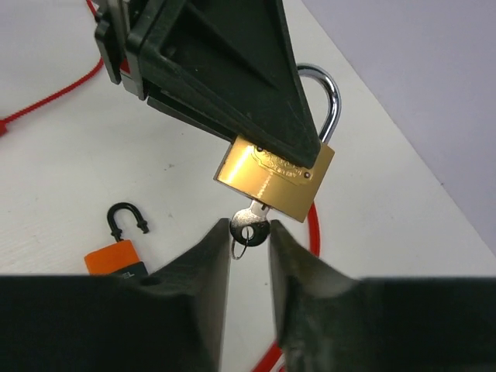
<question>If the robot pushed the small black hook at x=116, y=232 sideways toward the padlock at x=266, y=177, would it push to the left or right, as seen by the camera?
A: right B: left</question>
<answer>A</answer>
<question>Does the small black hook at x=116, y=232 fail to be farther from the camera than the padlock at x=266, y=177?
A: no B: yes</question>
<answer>A</answer>
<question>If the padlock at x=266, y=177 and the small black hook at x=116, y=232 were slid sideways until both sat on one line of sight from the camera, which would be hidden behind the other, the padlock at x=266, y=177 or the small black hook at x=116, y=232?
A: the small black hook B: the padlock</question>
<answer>A</answer>
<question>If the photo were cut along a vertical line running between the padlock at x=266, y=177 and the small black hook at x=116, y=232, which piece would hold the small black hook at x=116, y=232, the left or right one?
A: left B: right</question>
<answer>A</answer>
